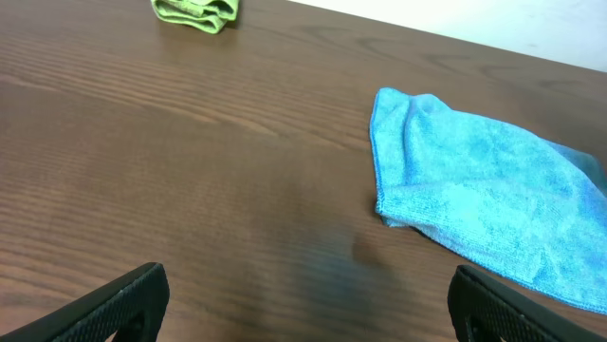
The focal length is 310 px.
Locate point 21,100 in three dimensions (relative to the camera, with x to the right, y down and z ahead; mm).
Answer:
(-268, -67, 287)

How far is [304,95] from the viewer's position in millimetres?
366

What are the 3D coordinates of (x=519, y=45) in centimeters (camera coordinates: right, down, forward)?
(39.9, -23.6, 57.0)

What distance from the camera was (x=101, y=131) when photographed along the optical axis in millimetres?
279

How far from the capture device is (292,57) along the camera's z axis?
0.418 m

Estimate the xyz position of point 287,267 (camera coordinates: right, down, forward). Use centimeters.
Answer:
(-1.3, 7.0, 22.7)

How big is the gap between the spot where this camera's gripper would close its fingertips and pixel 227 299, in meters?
0.133

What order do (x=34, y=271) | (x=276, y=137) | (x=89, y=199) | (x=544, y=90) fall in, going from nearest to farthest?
(x=34, y=271) → (x=89, y=199) → (x=276, y=137) → (x=544, y=90)

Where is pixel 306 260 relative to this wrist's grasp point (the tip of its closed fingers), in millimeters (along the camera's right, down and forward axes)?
(2, 34, 137)

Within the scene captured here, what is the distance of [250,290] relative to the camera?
0.212 m

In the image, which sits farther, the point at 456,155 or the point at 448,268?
the point at 456,155

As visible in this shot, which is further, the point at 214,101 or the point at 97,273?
the point at 214,101

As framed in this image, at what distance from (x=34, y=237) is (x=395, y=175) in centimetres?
29.1

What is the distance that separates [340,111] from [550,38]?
488mm

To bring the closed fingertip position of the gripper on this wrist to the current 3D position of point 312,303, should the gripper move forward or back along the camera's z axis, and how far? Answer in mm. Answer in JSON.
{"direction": "forward", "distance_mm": 118}

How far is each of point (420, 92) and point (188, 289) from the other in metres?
0.366

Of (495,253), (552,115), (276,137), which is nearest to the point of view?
(495,253)

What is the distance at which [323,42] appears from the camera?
1.517ft

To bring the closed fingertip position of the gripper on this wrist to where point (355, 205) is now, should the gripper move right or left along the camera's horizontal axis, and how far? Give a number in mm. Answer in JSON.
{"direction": "right", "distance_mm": 45}

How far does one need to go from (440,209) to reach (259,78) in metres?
0.251

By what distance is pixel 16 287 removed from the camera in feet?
0.620

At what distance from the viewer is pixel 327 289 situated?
8.71 inches

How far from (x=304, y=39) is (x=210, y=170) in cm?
28.3

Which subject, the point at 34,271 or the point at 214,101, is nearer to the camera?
the point at 34,271

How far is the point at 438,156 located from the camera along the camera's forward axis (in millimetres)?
320

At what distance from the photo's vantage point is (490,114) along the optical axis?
41.3cm

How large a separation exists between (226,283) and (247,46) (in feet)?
1.060
